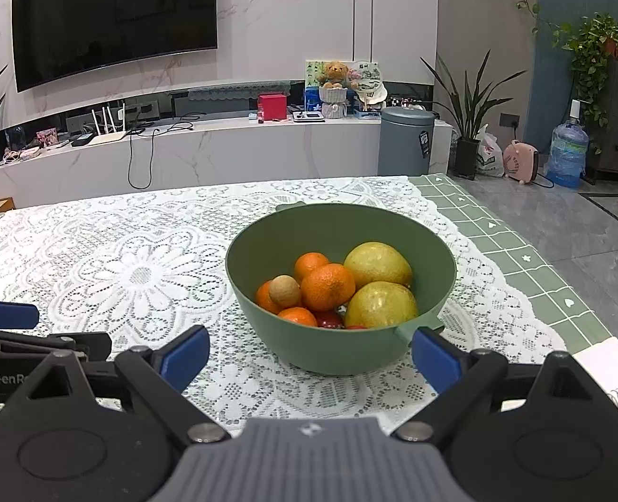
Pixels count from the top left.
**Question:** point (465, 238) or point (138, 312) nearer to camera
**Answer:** point (138, 312)

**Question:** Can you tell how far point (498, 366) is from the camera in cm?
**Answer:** 7.9 cm

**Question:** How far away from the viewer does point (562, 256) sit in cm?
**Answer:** 120.1 cm

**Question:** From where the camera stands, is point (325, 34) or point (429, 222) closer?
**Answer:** point (429, 222)

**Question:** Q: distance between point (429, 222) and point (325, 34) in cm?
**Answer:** 154.7 cm

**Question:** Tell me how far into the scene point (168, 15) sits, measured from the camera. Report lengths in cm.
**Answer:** 136.4 cm

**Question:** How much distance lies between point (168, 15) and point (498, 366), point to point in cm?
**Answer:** 190.0 cm

